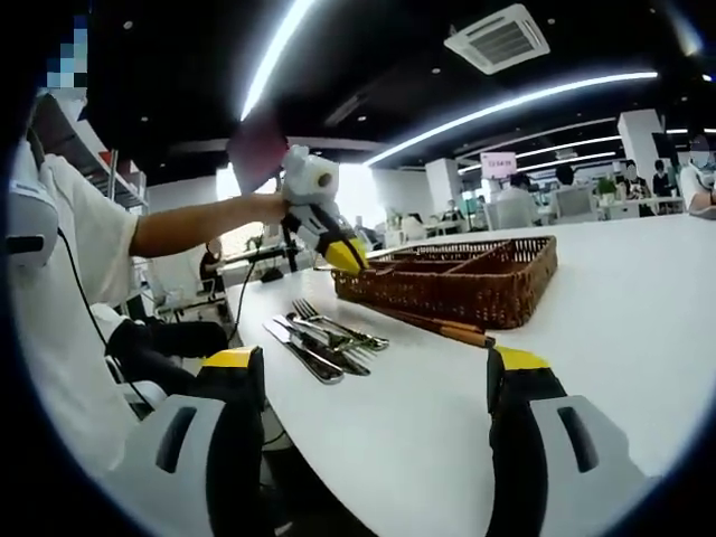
What's the distance to the point at (261, 198) from the camera position?
A: 67.6 centimetres
B: 35.0 centimetres
C: 18.1 centimetres
D: 130.8 centimetres
Answer:
B
Need to know if the point at (465, 118) is further from the camera than the point at (324, 233).
A: Yes
B: No
Answer:
A
what depth is the point at (444, 95) at
A: 647.6 centimetres
B: 295.0 centimetres
C: 1421.8 centimetres
Answer:
B
how far is it the point at (316, 351) to the point at (471, 73)
A: 484.8 centimetres
B: 244.1 centimetres
C: 344.0 centimetres
D: 173.2 centimetres
Answer:
C
